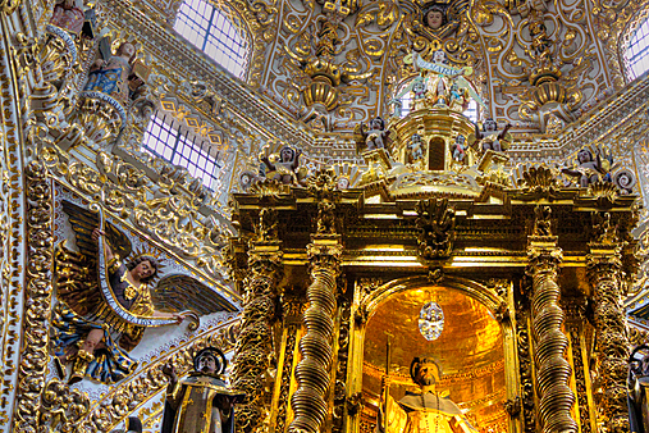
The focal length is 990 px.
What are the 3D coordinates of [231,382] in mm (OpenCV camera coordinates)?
(-1122, 2016, 12543)

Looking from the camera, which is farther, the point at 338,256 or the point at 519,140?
the point at 519,140

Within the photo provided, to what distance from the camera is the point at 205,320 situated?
1713 centimetres

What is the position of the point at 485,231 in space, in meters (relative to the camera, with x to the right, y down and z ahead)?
(2.15, 0.20, 13.13)

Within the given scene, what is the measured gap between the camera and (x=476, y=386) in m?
12.2

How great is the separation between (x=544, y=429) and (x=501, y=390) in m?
1.23

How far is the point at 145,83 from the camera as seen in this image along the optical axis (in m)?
19.5

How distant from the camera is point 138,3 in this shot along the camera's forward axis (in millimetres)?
20464

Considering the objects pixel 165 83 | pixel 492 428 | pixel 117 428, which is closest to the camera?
pixel 492 428

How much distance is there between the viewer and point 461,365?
12.5m

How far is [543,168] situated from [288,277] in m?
3.92

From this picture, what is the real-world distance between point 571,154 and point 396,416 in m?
10.9

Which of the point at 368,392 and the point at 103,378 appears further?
the point at 103,378

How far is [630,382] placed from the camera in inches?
476

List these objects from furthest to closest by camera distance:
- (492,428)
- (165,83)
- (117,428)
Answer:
(165,83) > (117,428) > (492,428)

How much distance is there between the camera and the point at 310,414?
10890 millimetres

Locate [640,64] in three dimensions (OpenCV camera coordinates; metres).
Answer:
(7.11, -3.39, 21.52)

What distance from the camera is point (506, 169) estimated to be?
1569 cm

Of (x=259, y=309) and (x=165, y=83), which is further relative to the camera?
(x=165, y=83)

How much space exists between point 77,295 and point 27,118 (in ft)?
9.32

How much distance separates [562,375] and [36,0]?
10.4 metres

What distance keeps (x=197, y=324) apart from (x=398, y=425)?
20.1 feet

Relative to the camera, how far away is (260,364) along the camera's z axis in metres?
12.1
